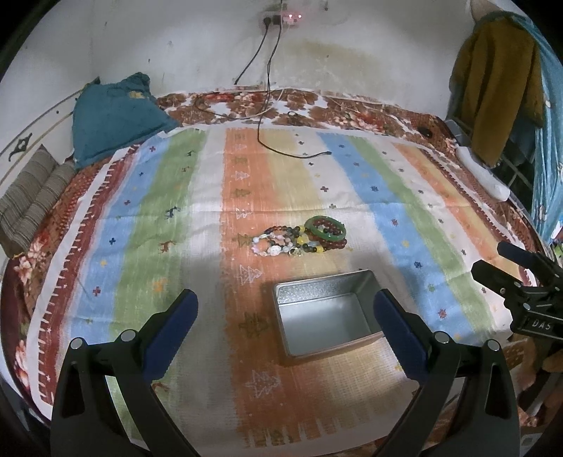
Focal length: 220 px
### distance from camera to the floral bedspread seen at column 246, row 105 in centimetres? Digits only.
77.8

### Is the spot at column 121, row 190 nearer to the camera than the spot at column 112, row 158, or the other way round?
spot at column 121, row 190

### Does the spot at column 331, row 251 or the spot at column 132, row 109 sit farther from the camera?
spot at column 132, row 109

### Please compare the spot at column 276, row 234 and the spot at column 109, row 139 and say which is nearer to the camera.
spot at column 276, row 234

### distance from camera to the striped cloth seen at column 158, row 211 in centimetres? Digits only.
38.4

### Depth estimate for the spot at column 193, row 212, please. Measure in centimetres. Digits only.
39.2

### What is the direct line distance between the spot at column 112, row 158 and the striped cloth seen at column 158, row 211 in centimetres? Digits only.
35.8

